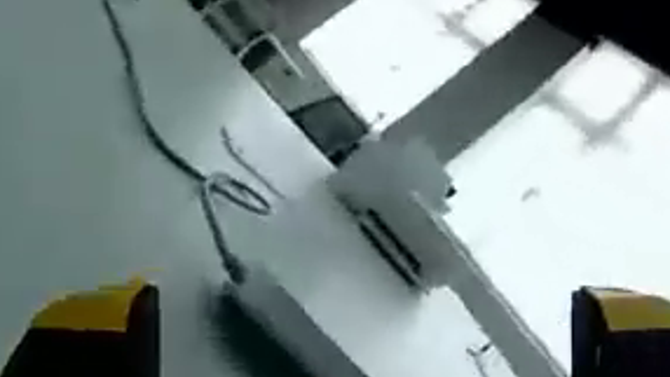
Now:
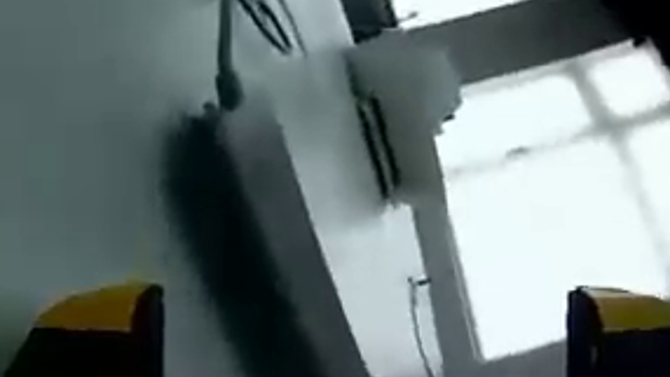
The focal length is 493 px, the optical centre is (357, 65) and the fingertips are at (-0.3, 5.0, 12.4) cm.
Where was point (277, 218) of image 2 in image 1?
[307, 341]
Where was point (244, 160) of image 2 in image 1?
[269, 312]
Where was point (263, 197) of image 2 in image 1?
[290, 328]
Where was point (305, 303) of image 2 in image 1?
out of view
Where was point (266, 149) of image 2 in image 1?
[279, 301]
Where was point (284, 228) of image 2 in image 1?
[314, 346]
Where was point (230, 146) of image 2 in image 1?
[253, 304]
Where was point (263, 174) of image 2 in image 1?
[284, 314]
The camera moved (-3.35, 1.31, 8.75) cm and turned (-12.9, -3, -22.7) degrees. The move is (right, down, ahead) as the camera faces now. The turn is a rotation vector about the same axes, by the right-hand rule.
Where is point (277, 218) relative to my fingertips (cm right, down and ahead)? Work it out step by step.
Same point in image 1: (307, 341)
Lens distortion: too large to triangulate
Depth: about 20.6 cm
Right of the camera: about -3.5 cm
Down from the camera: about 6.7 cm
From the fingertips = (right, down, depth) - fingertips = (-3.5, 6.7, 20.6) - (-0.3, 5.0, 12.4) = (-3.2, 1.7, 8.2) cm
If I closed now, would that point be between the fingertips? no
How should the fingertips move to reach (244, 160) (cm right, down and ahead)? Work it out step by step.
Same point in image 1: (269, 312)
Lens distortion: too large to triangulate
Depth: about 20.1 cm
Right of the camera: about -4.7 cm
Down from the camera: about 4.0 cm
From the fingertips = (right, down, depth) - fingertips = (-4.7, 4.0, 20.1) - (-0.3, 5.0, 12.4) = (-4.4, -1.0, 7.7) cm
If I closed now, would that point be between the fingertips? no
